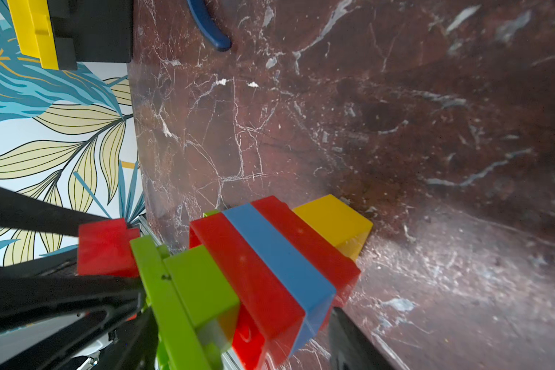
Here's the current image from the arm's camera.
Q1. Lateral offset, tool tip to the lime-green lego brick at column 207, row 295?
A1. Should be 0.5 in to the left.

